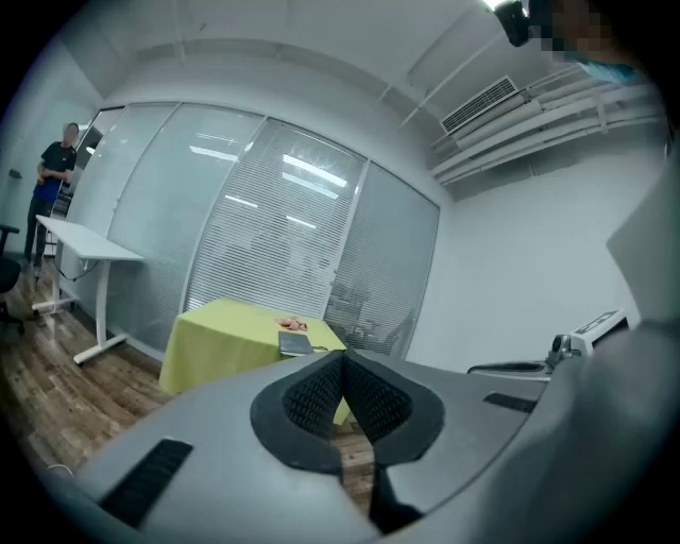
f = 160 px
Prompt: Which object, pixel (315,301) or pixel (249,243), has more distance to the camera?
[A] pixel (249,243)
[B] pixel (315,301)
Response: B

Prompt: Checking: how far is pixel (241,215) from my camera right now?
[A] 68.5 centimetres
[B] 102.0 centimetres
Response: B

Prompt: Quick one: depth of pixel (481,288)?
[A] 122.1 centimetres
[B] 56.8 centimetres
Response: A

Prompt: please estimate depth for pixel (277,227)
[A] 234.8 centimetres
[B] 111.9 centimetres
Response: B

Prompt: Need depth of pixel (277,224) from the camera.
[A] 111.9 centimetres
[B] 53.2 centimetres
[C] 25.3 centimetres
[D] 235.2 centimetres
Response: A

Prompt: what depth is pixel (214,143) at
[A] 89.1 centimetres
[B] 185.9 centimetres
Response: A

Prompt: Quick check: how far is pixel (277,227) from pixel (481,288)?
[A] 323.9 centimetres
[B] 565.0 centimetres
[C] 106.5 centimetres
[D] 185.7 centimetres
Response: D

